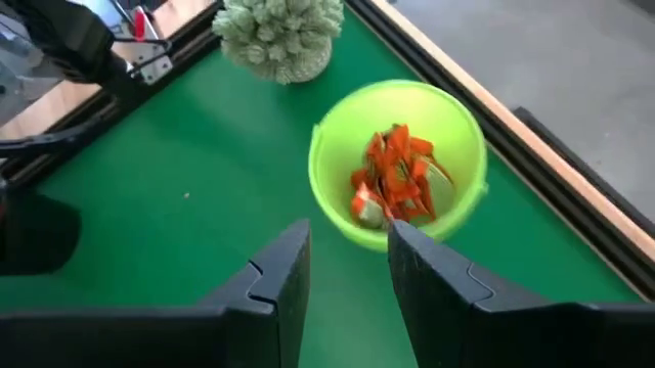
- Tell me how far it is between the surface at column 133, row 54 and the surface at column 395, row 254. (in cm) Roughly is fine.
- about 62 centimetres
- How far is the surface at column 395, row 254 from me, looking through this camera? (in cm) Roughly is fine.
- about 10 centimetres
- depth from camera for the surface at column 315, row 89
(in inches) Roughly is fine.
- about 18 inches
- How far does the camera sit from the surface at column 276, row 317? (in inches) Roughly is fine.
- about 2 inches
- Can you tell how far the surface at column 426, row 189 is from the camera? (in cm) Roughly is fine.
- about 33 centimetres
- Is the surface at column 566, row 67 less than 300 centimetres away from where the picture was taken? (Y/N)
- Y
